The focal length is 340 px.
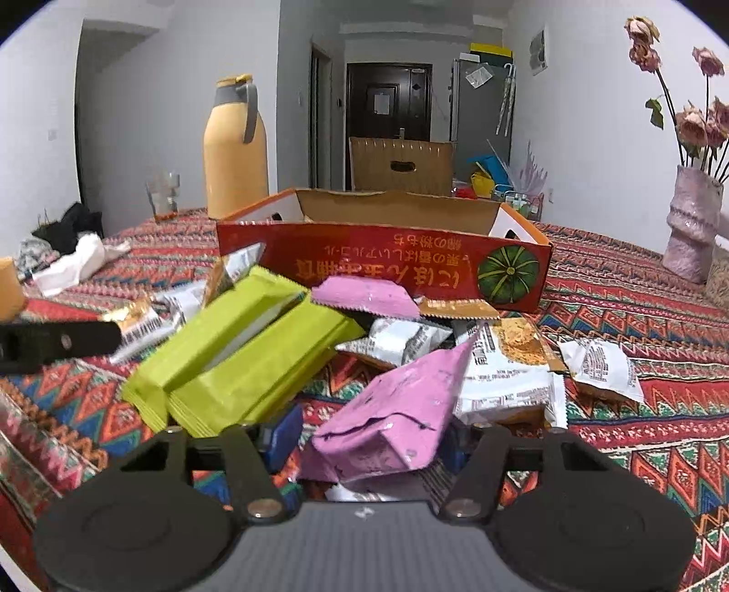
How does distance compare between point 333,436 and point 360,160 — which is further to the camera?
point 360,160

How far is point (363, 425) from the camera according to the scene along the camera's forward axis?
117mm

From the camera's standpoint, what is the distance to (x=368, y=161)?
44.61 inches

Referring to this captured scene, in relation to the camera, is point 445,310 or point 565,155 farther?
point 565,155

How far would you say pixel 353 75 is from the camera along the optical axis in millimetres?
3792

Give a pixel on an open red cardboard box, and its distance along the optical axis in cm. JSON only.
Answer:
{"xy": [383, 260], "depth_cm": 29.9}

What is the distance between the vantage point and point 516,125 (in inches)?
90.12

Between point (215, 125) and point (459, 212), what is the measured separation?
50.3 cm

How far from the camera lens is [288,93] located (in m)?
2.43

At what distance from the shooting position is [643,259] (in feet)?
1.76

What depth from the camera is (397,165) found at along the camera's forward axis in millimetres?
1159

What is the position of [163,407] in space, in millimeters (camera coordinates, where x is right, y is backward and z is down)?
(-117, -168, 45)

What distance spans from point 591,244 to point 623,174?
683 mm

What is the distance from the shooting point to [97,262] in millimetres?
393

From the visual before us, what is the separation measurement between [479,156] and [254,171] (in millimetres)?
2647

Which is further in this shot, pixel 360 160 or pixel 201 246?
pixel 360 160

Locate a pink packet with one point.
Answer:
[392, 415]

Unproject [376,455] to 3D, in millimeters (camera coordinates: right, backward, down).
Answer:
(3, -109, 43)

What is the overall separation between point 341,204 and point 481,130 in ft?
9.05
